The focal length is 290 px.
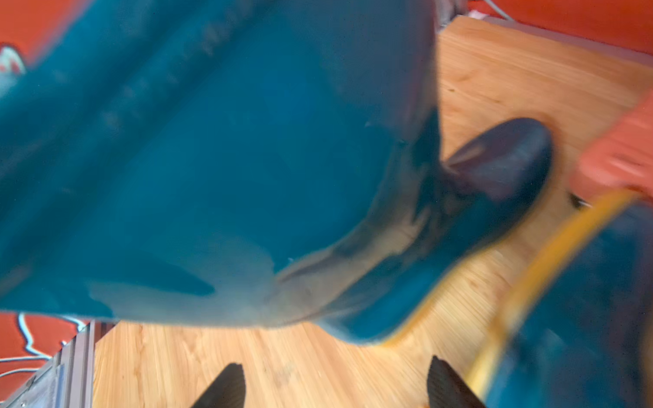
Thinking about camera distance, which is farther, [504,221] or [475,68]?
[475,68]

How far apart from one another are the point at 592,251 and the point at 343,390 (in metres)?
0.213

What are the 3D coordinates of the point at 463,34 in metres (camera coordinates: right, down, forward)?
(0.196, -0.224, 0.415)

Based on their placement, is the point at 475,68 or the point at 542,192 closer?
the point at 542,192

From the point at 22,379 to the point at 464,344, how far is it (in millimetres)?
687

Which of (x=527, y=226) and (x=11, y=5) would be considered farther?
(x=11, y=5)

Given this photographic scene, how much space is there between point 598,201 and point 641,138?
64 millimetres

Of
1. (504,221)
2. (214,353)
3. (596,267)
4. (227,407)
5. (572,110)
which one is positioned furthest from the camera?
(214,353)

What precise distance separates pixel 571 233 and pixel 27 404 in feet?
2.426

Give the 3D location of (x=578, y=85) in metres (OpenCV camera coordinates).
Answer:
(0.261, -0.113, 0.292)

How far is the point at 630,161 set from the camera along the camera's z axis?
7.37 inches

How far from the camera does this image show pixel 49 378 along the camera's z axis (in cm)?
47.5

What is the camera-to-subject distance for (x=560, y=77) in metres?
0.307

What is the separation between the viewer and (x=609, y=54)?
0.297 metres

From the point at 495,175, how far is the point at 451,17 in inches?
13.61

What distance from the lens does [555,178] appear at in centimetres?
25.6

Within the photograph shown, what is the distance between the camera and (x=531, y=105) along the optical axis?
308mm

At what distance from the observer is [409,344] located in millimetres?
247

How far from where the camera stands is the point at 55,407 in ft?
1.418

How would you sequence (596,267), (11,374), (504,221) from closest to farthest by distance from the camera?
(596,267) → (504,221) → (11,374)

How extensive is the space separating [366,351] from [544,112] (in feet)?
0.952

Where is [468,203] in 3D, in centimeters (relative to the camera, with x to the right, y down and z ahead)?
(11.3, 0.0, 22.6)

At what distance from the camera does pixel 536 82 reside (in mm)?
319
